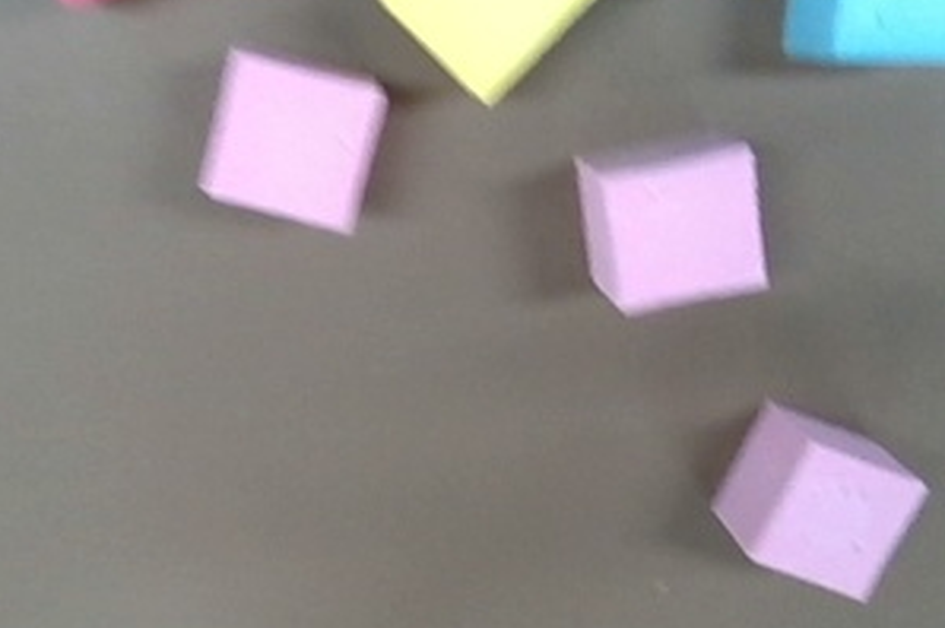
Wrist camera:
From this vantage point, how far off is the pink cube at (816, 502)? [centimeters] Digits only.
55.7

Teleop here, how wide is the pink cube at (816, 502) so I can set the jaws? [centimeters] Digits only.
8.1

